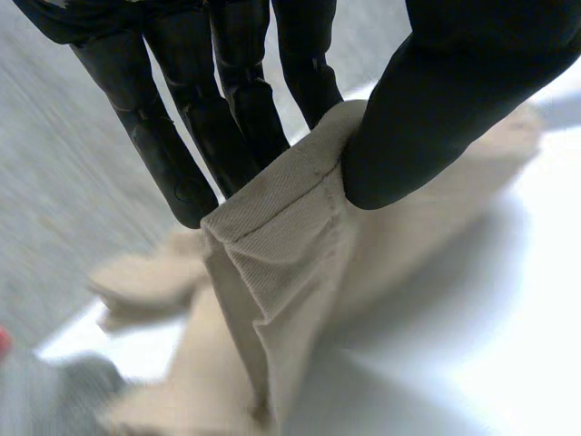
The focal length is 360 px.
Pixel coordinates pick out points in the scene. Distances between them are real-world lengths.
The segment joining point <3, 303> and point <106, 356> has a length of 27 cm.
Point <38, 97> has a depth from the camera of 56 cm.
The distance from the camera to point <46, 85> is 56 cm.
